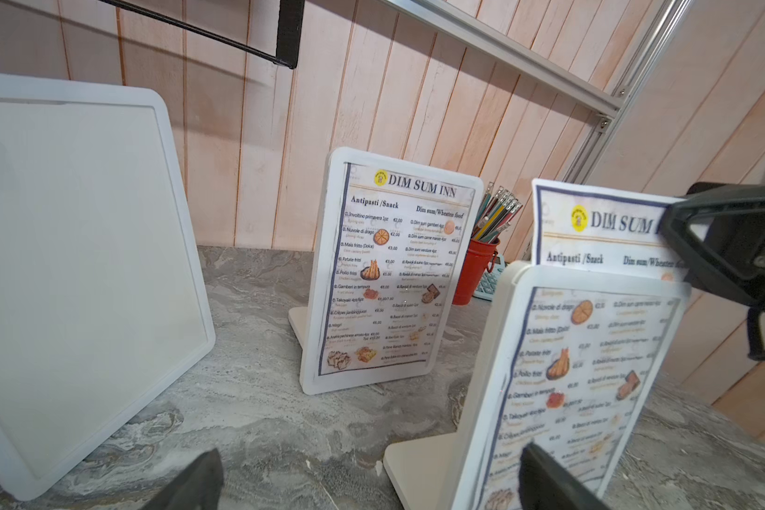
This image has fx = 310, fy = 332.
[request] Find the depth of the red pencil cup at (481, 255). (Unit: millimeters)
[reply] approximately 490 millimeters
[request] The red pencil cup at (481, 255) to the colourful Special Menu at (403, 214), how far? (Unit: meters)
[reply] approximately 0.265 meters
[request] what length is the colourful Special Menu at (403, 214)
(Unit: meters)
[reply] approximately 0.185 meters
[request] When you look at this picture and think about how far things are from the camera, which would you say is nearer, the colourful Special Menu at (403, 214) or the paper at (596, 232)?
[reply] the paper
